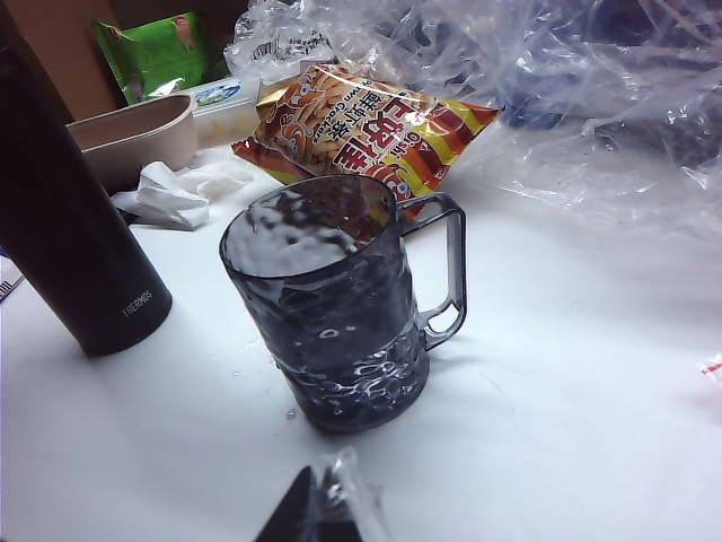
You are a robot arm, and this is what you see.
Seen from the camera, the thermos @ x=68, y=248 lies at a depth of 11 inches.
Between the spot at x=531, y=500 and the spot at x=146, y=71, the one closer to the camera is the spot at x=531, y=500.
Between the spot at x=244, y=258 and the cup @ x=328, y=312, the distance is 2 inches.
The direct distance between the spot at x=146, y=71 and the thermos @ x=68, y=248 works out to 19 inches.
